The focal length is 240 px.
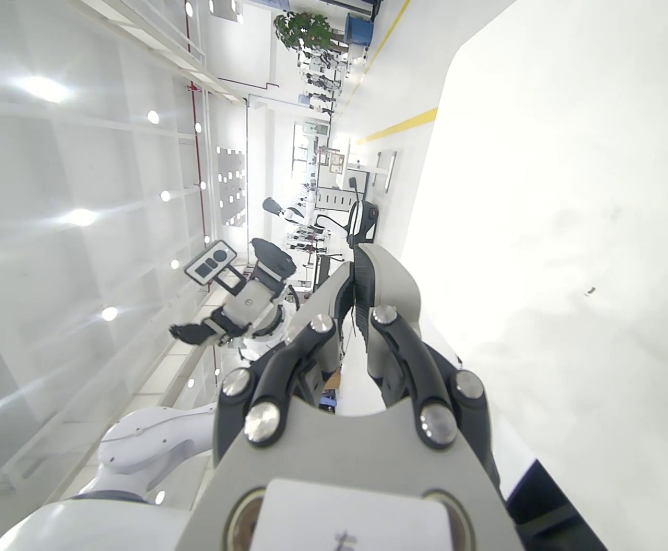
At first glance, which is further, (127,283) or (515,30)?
(127,283)

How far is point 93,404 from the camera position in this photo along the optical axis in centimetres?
424.8

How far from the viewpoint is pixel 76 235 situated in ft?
13.012

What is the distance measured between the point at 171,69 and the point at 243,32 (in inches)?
80.13

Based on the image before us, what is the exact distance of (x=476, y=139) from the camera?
437 mm

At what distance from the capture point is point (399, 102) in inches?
108.09

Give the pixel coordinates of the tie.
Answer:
(354, 326)

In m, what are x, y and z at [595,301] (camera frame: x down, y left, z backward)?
(0.046, -0.250, -0.241)

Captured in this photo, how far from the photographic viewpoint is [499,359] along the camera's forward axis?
34.7cm

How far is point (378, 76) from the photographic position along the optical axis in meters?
3.692

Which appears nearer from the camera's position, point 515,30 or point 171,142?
point 515,30

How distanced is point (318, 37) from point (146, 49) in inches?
148.74

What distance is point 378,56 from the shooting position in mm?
3796

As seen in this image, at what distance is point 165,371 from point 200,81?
7565 millimetres

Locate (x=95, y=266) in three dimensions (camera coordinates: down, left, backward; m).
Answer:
(0.169, 4.717, -4.254)

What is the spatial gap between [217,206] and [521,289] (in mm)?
8592

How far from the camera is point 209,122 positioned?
7114mm

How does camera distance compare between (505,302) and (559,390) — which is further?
(505,302)
